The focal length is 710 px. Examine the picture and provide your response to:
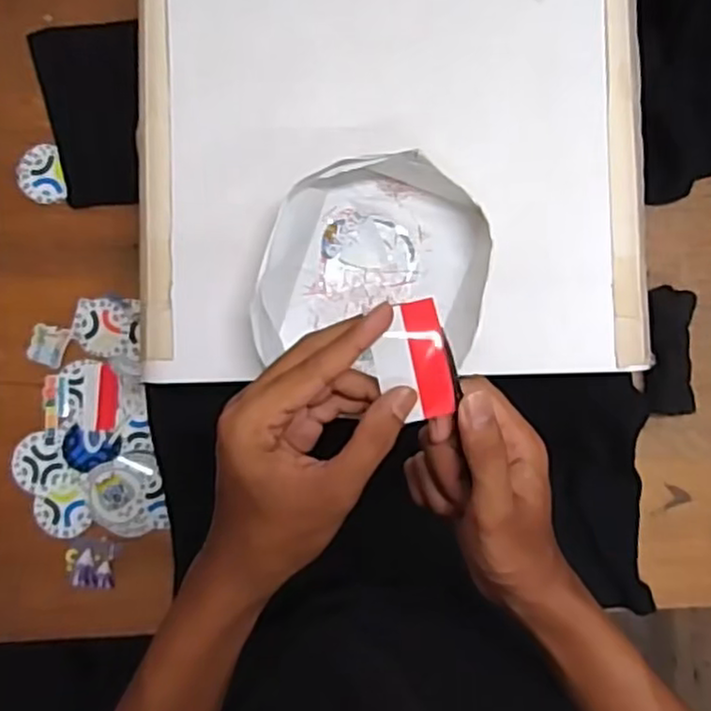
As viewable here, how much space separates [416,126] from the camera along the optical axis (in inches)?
22.34

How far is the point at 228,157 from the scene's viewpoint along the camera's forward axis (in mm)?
575

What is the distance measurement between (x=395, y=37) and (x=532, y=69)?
0.113 metres

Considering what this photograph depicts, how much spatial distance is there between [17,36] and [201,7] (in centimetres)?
29.3

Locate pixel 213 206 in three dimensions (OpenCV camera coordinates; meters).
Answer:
(-0.110, -0.118, 0.574)

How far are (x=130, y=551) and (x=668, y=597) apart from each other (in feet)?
1.725

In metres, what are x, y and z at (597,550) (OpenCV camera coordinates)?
(0.239, 0.190, 0.685)

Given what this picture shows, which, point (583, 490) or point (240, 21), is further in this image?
point (583, 490)

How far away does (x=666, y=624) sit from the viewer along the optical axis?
1446 mm

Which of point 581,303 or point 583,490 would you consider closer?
point 581,303

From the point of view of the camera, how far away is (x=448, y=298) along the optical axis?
1.811 ft

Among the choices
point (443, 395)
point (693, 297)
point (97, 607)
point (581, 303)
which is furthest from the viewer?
point (97, 607)

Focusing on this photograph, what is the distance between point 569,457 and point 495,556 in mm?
350

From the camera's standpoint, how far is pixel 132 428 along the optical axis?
71.8 cm

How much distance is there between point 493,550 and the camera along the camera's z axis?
14.53 inches

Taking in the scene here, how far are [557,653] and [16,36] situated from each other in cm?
77.0

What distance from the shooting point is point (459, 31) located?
57.1 centimetres

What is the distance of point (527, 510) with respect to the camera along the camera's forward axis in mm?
374

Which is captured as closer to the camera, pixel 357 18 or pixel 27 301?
pixel 357 18

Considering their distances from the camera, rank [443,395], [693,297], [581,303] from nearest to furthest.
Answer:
[443,395], [581,303], [693,297]

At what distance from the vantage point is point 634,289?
0.555 metres

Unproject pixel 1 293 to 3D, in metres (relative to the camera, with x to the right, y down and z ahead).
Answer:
(-0.345, -0.062, 0.732)

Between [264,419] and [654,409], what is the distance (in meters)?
0.483
